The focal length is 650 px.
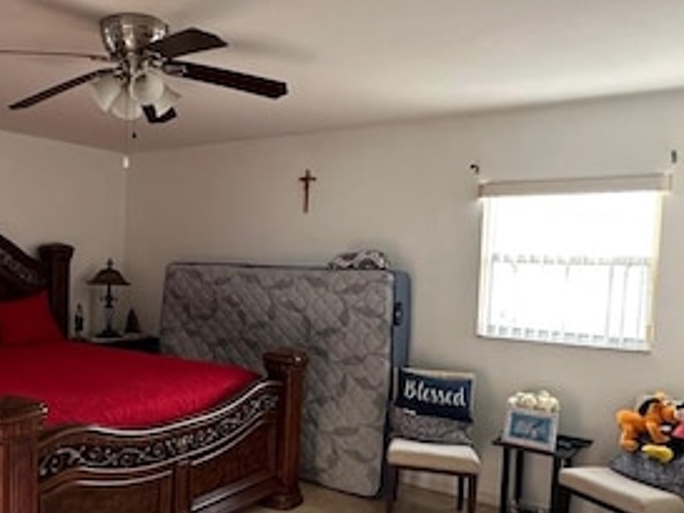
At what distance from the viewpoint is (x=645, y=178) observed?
12.2ft

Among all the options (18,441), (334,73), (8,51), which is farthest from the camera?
(334,73)

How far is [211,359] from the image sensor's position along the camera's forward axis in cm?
464

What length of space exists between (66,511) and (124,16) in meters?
1.93

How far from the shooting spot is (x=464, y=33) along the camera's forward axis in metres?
2.72

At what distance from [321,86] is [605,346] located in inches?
80.3

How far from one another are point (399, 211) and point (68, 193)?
265cm

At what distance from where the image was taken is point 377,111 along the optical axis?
13.2 feet

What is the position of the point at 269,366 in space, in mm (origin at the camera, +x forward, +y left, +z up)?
(3797, 459, -659)

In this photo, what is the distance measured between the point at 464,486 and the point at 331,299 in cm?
133

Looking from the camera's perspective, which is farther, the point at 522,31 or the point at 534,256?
the point at 534,256

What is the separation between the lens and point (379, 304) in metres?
4.10

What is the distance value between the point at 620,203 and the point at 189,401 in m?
2.49

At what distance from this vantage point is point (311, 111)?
399 cm

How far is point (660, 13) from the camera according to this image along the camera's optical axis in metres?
2.61

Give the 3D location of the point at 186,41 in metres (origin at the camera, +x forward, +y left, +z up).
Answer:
(2.16, 0.54, 0.71)

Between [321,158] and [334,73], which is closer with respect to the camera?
[334,73]

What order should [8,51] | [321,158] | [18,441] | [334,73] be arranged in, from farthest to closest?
[321,158] → [334,73] → [8,51] → [18,441]

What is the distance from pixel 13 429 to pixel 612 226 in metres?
3.19

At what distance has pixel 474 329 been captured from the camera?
4126 millimetres

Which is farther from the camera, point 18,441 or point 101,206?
point 101,206

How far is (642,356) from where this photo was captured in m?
3.75

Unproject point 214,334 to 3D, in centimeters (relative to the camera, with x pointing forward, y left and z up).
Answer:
(465, 97, -58)
